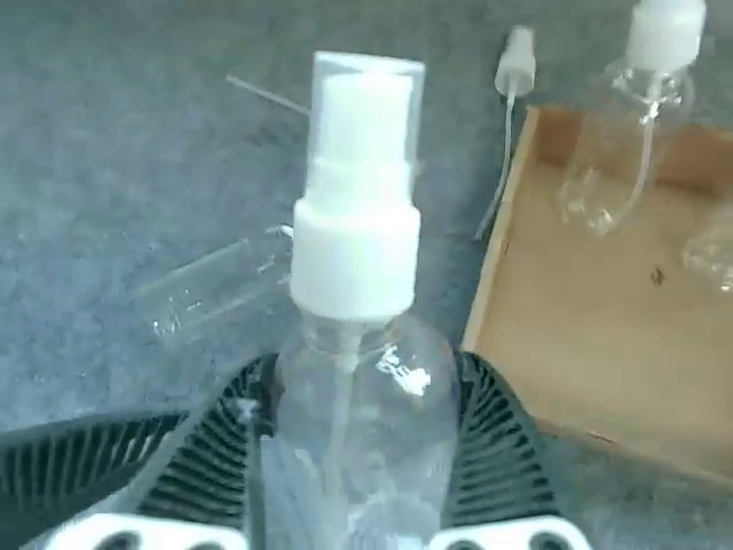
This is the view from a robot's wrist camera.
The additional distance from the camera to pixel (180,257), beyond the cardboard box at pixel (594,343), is 5.5 cm.
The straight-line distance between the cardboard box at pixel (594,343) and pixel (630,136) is 9.8 cm.
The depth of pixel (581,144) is 27.5 cm.
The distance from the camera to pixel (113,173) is 34.1 cm.
